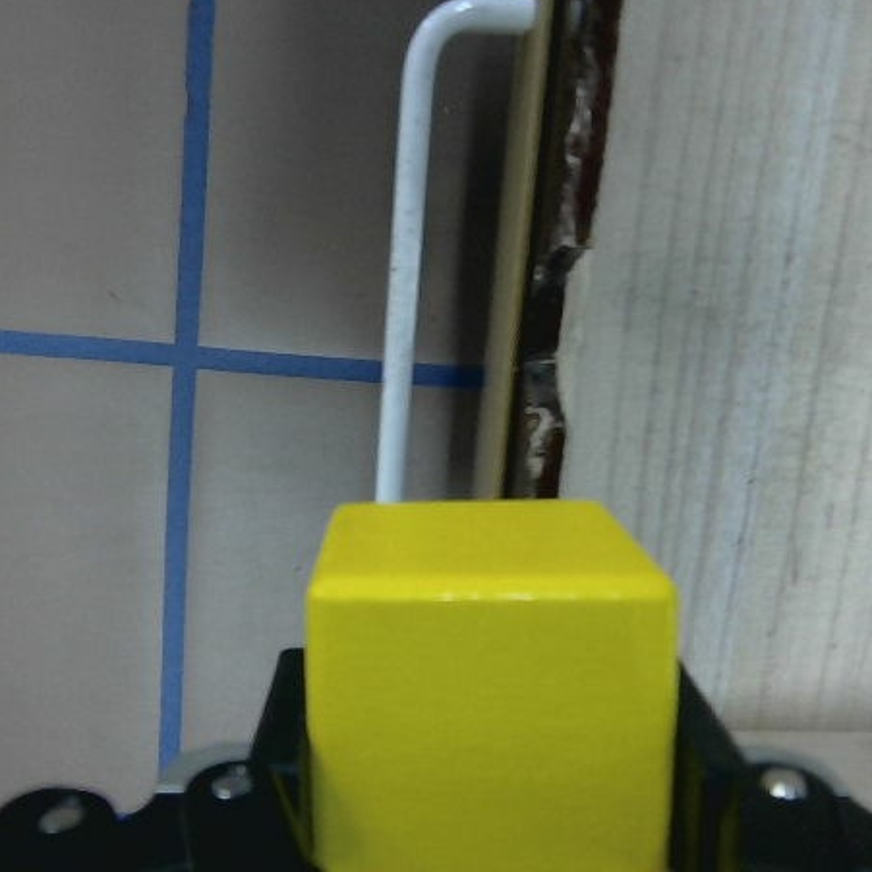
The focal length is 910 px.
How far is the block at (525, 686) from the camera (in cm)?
12.4
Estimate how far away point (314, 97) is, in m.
0.376
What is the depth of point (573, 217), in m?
0.213
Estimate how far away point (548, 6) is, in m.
0.211
